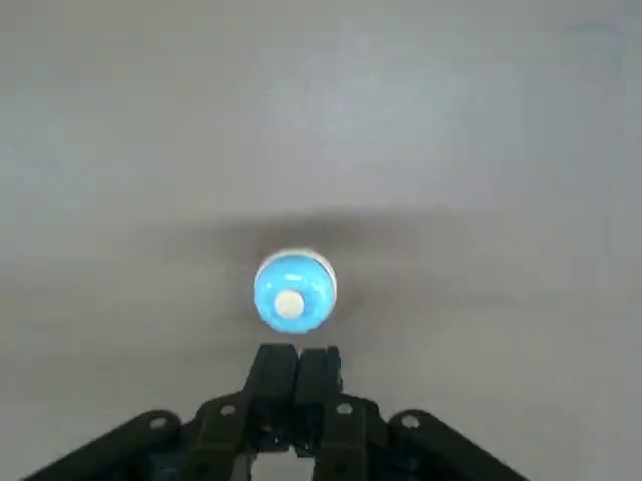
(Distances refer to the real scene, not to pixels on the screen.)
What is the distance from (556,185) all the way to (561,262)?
58 mm

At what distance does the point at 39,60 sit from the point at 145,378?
0.842 ft

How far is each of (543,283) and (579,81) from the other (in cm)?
14.6

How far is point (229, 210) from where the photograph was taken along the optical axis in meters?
0.295

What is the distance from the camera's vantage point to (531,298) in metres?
0.300

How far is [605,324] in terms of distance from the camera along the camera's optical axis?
0.302 metres

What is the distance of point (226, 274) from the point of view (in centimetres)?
30.5

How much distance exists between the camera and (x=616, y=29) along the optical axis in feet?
0.853

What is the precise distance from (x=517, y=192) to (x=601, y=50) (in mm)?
108

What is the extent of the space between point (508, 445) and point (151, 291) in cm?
32.4

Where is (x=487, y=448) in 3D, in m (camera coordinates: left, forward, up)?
(-0.139, 0.329, -0.174)

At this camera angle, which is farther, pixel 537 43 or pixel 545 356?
pixel 545 356

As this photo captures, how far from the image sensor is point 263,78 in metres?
0.275

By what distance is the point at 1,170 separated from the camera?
11.61 inches

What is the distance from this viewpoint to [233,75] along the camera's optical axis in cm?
27.5

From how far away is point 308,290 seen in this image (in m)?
0.272

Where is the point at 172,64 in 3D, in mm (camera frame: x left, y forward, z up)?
(109, 275, 129)

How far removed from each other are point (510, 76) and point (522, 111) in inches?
1.01

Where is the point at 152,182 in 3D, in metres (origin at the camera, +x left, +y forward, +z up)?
(0.129, 0.292, 0.047)

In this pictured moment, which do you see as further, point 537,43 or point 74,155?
point 74,155
